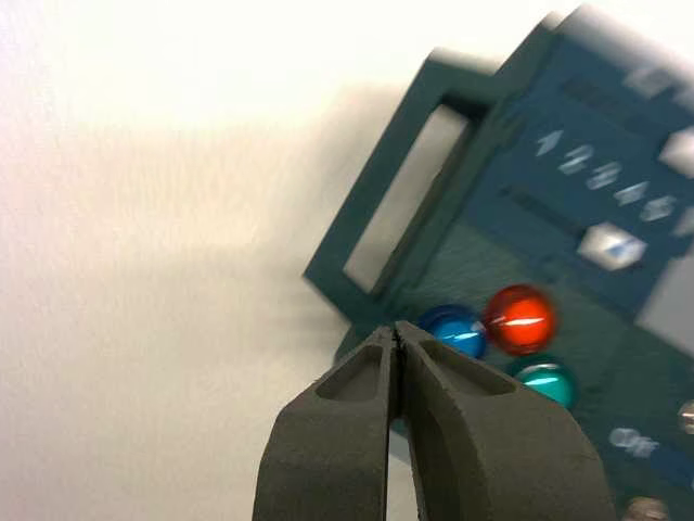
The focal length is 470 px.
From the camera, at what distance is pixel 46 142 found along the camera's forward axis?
0.298 m

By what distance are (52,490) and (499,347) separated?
0.298 meters

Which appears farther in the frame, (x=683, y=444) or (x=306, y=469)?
(x=683, y=444)

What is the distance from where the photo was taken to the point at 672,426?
22.0 cm

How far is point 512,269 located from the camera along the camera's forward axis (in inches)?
8.53

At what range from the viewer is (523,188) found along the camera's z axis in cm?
21.6

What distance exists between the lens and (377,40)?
11.51 inches

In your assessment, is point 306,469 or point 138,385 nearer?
point 306,469

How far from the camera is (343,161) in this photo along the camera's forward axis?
0.297 meters

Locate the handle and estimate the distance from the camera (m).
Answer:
[355, 200], 0.217 m

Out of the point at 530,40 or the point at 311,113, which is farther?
the point at 311,113

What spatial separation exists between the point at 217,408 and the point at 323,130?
19.0 cm

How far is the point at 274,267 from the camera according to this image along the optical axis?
0.300 meters

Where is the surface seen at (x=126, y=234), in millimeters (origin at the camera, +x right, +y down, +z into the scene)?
(-139, -16, 300)

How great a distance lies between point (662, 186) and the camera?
0.216 meters

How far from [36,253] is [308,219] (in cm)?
17.3

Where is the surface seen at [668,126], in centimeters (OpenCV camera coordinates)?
(15.2, -6.3, 21.5)
